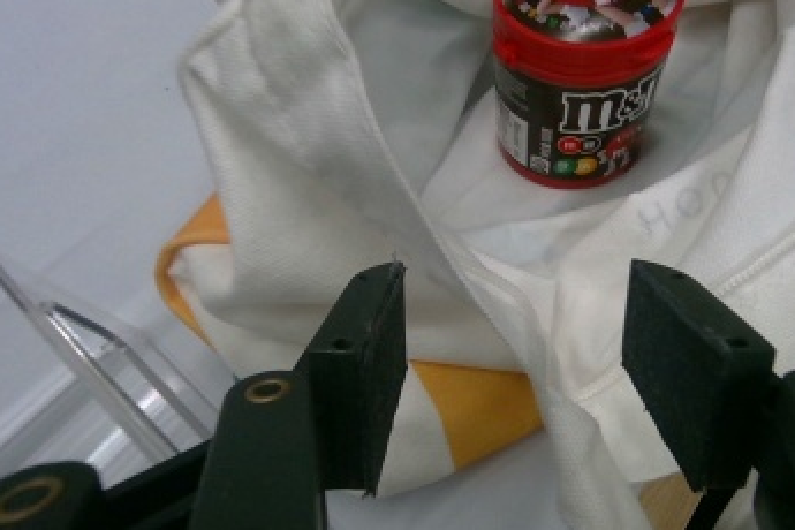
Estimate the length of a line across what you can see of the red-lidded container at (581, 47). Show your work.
Actual size ≈ 5.5 cm
Opposite edges: (498, 92), (653, 92)
Size in the image = 653 − 498 = 155 px
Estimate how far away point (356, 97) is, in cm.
9.8
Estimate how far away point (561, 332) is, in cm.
15.1
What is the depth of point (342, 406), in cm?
7.1
